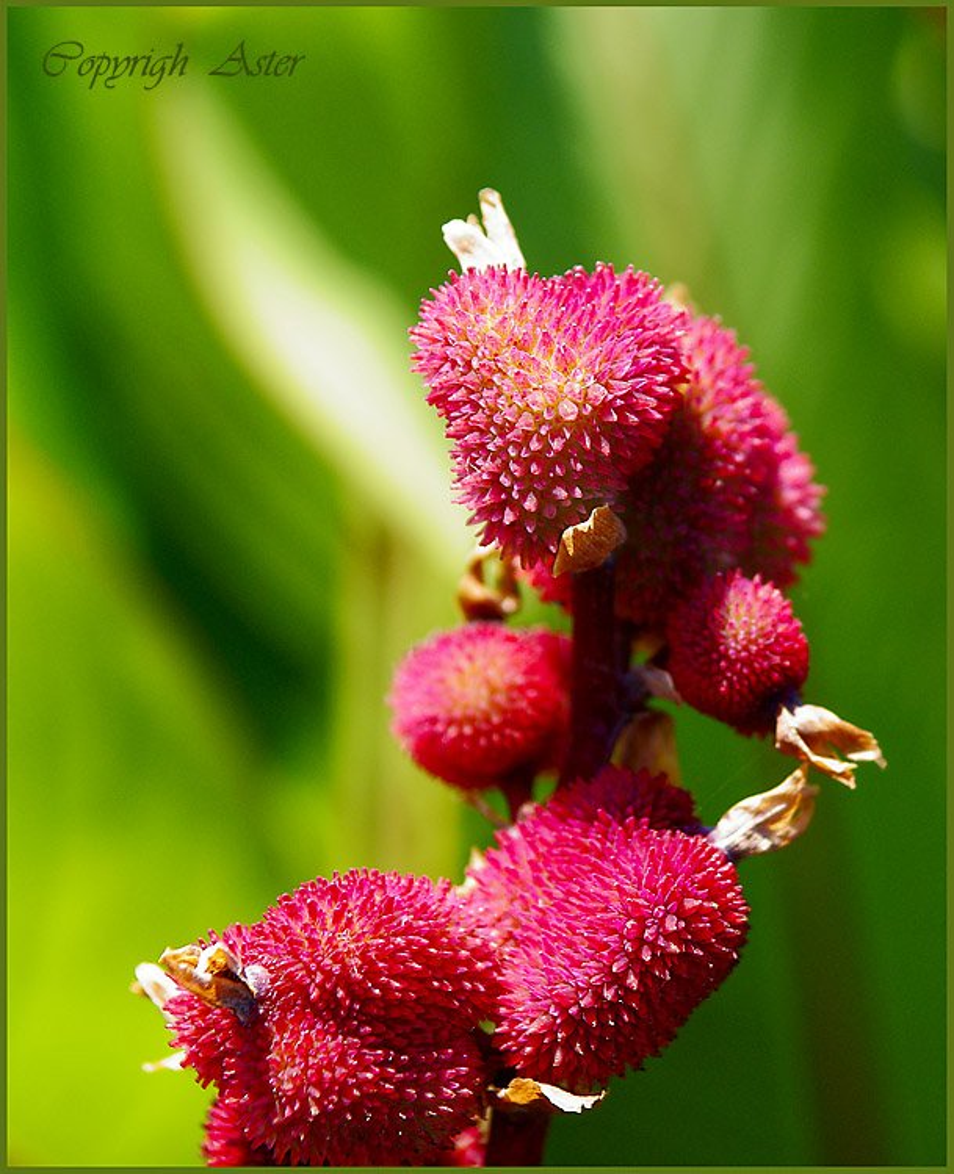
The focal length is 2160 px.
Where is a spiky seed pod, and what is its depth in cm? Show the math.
Location: (603, 929)
Edges: (560, 1085), (644, 772)
Size in the image = sqrt((644 - 560)^2 + (1085 - 772)^2) = 324 px
Real size: about 2.7 cm
Depth = focal length * real size / size in the image = 2160 * 2.7 / 324 = 18.0 cm
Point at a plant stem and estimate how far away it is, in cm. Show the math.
Location: (596, 673)
Edges: (589, 777), (608, 559)
Size in the image = sqrt((608 - 589)^2 + (777 - 559)^2) = 219 px
Real size: about 2.0 cm
Depth = focal length * real size / size in the image = 2160 * 2.0 / 219 = 19.7 cm
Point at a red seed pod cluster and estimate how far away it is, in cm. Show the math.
Location: (711, 489)
Edges: (643, 626), (758, 382)
Size in the image = sqrt((758 - 643)^2 + (626 - 382)^2) = 270 px
Real size: about 2.4 cm
Depth = focal length * real size / size in the image = 2160 * 2.4 / 270 = 19.2 cm
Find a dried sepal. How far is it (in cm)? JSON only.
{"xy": [766, 819], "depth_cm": 18.5}
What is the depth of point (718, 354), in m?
0.19
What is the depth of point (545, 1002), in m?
0.17
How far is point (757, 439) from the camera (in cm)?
19.3
